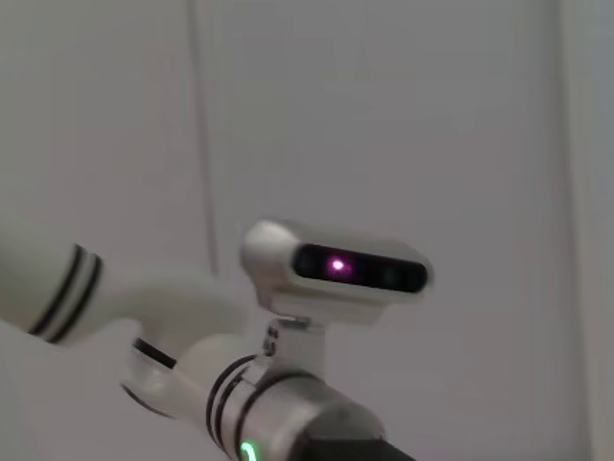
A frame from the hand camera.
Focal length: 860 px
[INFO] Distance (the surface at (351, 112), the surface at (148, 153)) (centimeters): 17.9
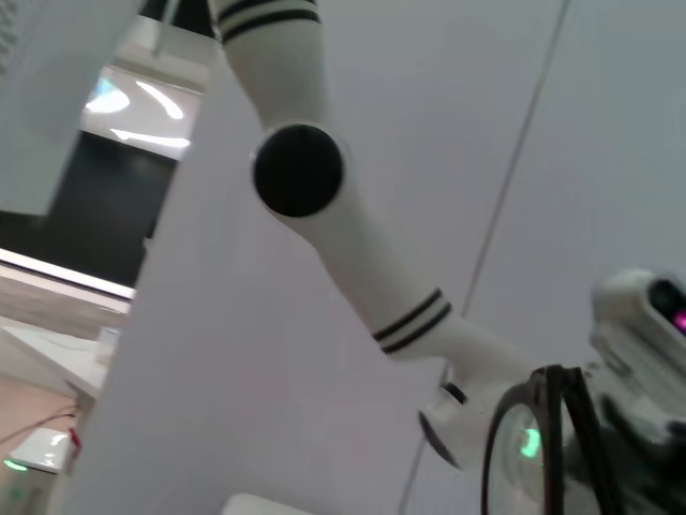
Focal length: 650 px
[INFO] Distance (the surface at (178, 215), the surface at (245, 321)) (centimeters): 13.6
